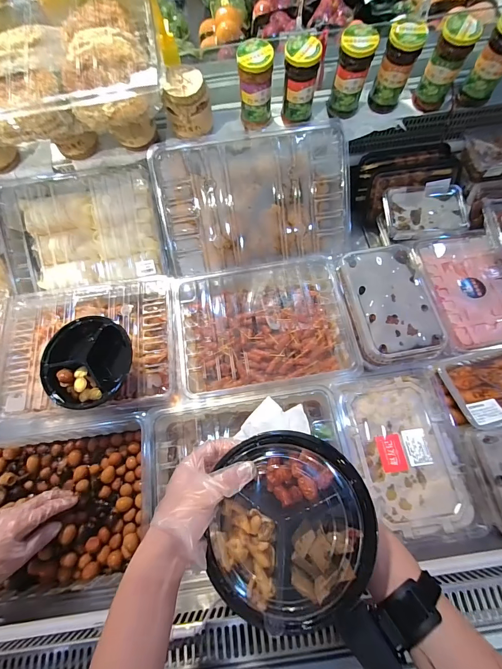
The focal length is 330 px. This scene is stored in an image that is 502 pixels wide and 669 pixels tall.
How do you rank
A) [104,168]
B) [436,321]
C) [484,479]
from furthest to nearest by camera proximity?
[104,168], [436,321], [484,479]

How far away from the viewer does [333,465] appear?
33.8cm

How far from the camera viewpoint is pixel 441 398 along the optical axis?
1.988ft

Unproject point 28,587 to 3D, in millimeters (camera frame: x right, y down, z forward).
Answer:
(-363, 414, 536)

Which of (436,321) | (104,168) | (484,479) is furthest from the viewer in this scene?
(104,168)

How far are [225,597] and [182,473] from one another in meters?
0.120

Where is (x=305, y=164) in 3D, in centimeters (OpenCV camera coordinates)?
(10.9, -34.4, 66.2)

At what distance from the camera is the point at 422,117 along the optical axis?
2.323 ft

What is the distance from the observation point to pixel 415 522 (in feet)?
1.721

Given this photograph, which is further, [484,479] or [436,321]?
[436,321]

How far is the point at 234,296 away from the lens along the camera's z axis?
0.698 metres

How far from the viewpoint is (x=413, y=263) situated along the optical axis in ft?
2.290

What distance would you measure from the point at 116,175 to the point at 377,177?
0.575 metres

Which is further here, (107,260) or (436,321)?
(107,260)

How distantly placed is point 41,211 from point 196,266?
0.361 metres

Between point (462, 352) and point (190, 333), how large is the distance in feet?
1.786

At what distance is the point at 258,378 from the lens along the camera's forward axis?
0.675m

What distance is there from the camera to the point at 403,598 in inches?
11.94

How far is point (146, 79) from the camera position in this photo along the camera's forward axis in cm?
51.9

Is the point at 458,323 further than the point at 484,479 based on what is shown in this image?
Yes

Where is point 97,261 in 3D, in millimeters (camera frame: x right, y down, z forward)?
(-357, -170, 759)

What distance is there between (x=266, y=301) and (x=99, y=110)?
442mm

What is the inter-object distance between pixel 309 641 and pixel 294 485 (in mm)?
192
